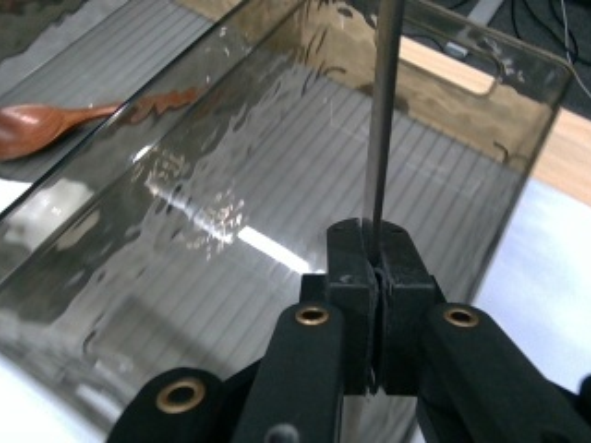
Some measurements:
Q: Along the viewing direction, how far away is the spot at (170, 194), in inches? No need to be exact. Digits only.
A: 9
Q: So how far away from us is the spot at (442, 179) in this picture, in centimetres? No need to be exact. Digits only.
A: 26
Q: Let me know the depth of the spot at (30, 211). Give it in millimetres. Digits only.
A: 178
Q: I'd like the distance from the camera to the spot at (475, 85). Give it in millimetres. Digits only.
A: 247
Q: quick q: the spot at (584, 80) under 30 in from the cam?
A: No
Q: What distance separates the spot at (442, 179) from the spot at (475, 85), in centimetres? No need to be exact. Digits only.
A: 6
